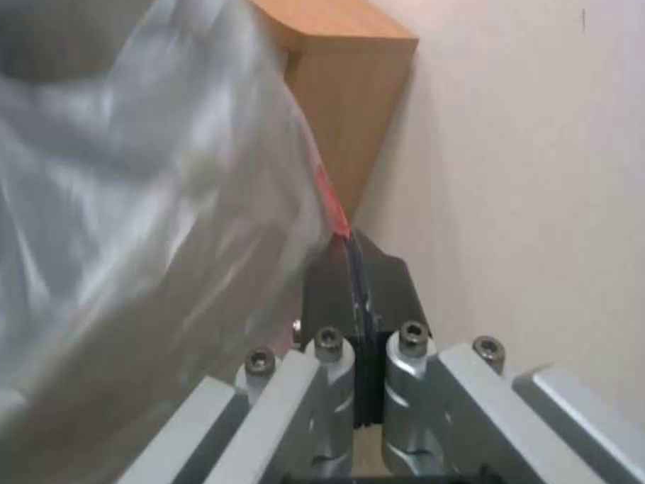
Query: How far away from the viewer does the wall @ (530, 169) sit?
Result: 513 millimeters.
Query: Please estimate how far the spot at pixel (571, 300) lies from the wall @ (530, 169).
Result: 168 millimeters.
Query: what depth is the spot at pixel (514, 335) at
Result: 589 millimeters.
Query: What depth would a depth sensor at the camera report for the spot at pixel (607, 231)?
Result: 486 millimeters.
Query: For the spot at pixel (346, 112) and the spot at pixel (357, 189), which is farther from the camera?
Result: The spot at pixel (357, 189).
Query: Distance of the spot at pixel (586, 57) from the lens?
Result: 446 millimeters.
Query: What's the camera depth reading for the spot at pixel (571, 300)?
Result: 531 millimeters.
